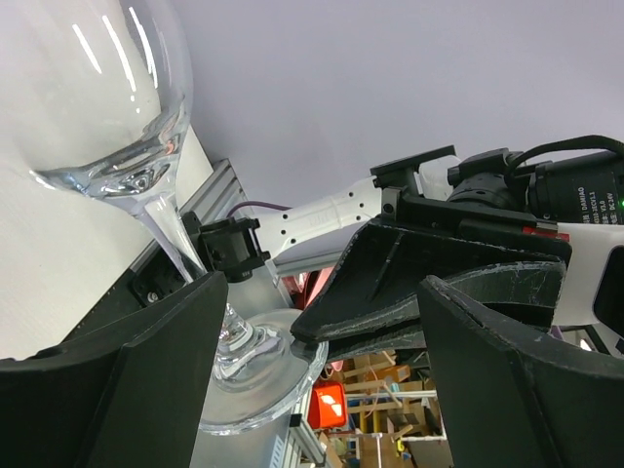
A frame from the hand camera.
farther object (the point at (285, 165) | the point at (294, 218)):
The point at (285, 165)
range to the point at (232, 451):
61cm
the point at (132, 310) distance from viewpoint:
48cm
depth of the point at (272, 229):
52cm
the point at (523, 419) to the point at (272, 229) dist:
47cm
